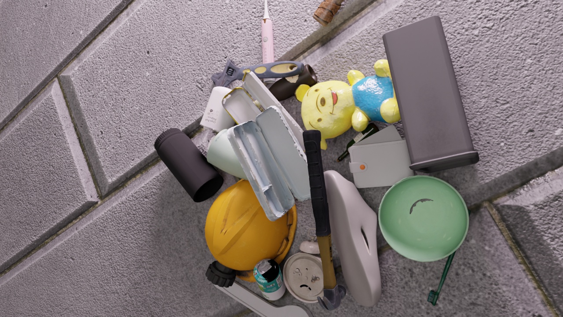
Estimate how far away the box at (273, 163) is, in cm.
80.0
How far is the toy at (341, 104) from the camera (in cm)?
79.6
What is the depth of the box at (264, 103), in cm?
87.2
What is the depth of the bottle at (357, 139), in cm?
82.0
